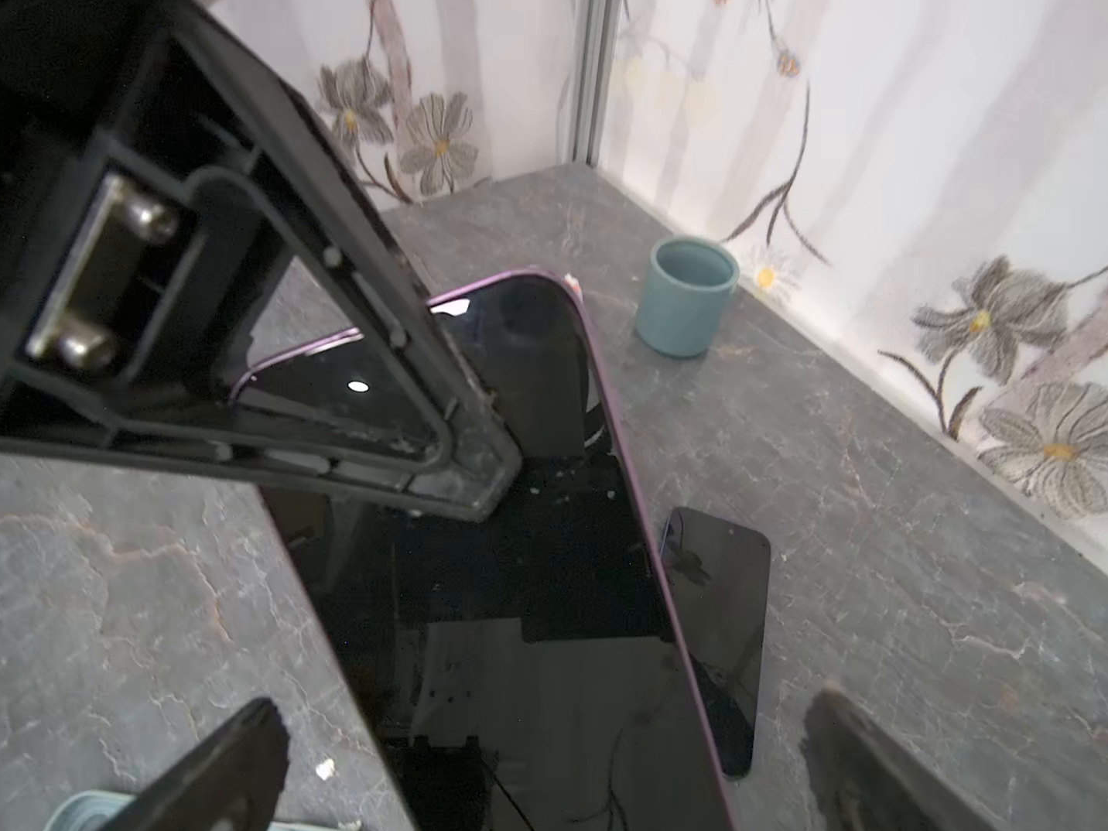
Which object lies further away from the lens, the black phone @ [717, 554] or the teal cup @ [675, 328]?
I'd go with the teal cup.

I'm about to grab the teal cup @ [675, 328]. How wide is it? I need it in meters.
Just about 0.067 meters.

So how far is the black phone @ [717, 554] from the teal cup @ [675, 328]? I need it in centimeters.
Somewhere around 18.7 centimeters.

